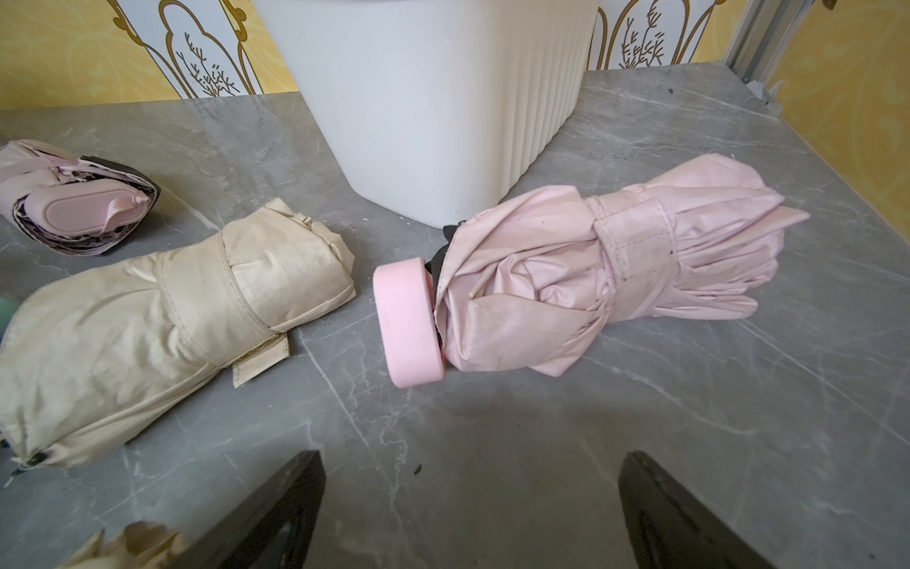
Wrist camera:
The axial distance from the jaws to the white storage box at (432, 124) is 4.7 inches.
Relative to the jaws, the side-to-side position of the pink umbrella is 2.5 inches to the right.
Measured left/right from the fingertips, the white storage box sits 0.7 inches to the left.
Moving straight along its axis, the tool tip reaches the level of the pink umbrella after 2.5 inches.
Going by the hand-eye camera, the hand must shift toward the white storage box up.
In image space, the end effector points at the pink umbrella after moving up.
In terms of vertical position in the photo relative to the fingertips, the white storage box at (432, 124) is further up.
